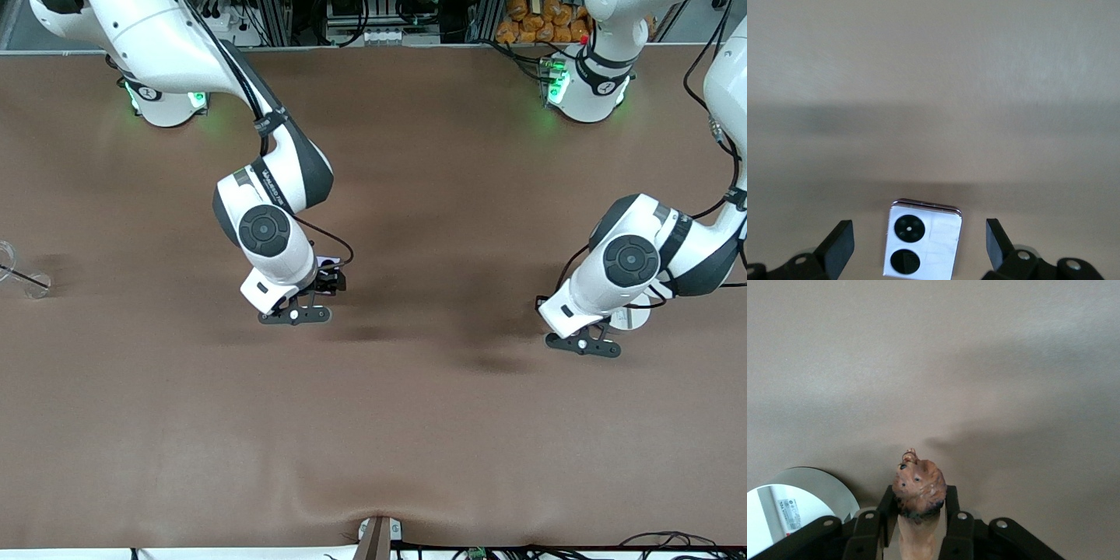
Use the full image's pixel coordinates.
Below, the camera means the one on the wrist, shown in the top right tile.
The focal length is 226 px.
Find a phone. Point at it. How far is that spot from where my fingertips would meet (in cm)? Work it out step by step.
Where the fingertips would meet: at (920, 223), depth ≈ 16.4 cm
Phone: at (922, 248), depth ≈ 22.6 cm
Ahead = object depth - fingertip depth = 22.6 - 16.4 = 6.2 cm
Right of the fingertips ≈ -0.1 cm
Down from the fingertips ≈ 4.8 cm
Straight-line distance = √(ahead² + right² + down²) = √(6.2² + (-0.1)² + 4.8²) = 7.8 cm
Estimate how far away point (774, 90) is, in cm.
21.3
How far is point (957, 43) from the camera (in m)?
0.20
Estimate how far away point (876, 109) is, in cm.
21.3
